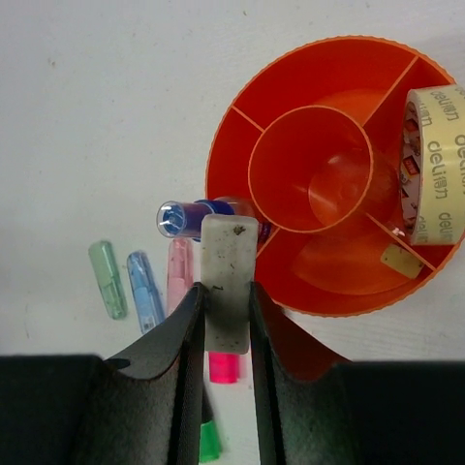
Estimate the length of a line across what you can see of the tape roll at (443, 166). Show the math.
Real size ≈ 6.6 cm
Edges: (434, 244), (442, 86)
Size in the image = √((442 − 434)² + (244 − 86)²) = 158 px
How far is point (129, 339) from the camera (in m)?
0.40
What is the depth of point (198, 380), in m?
0.12
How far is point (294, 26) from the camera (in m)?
0.31
